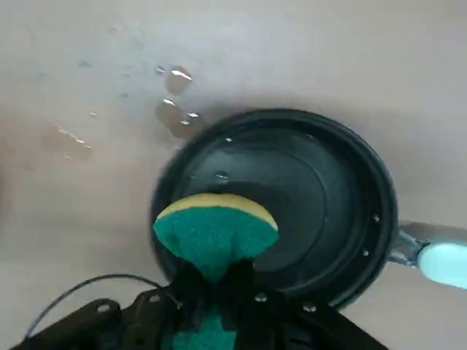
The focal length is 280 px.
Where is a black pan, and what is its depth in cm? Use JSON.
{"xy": [295, 162], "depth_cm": 19.7}
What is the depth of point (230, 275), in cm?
12.3
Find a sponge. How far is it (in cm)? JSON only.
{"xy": [211, 230], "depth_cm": 13.0}
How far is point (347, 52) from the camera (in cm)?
17.5
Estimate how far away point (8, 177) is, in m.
0.213
